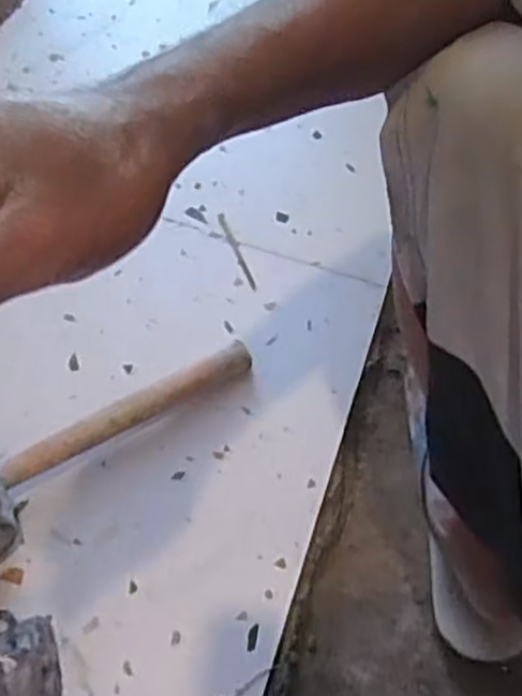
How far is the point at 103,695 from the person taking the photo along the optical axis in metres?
0.656

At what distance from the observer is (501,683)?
2.190 ft

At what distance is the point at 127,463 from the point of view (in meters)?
0.727

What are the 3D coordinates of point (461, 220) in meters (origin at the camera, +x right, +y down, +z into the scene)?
(0.093, -0.060, 0.343)

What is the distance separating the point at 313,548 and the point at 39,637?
8.89 inches

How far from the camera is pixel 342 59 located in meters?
0.328

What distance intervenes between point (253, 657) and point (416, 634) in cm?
13.4

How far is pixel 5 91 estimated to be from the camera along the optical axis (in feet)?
2.976

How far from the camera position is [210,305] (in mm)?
789

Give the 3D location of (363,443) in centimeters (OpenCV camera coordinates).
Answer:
(9.9, 8.1, 75.2)

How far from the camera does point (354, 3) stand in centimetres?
30.7

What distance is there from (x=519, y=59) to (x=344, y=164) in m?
0.554

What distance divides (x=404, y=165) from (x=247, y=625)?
0.437m

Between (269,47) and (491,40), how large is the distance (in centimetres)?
11.6

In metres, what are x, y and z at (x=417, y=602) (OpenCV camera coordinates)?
(0.133, 0.201, 0.694)

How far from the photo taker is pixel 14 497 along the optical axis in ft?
2.316

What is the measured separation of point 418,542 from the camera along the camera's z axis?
2.326 feet
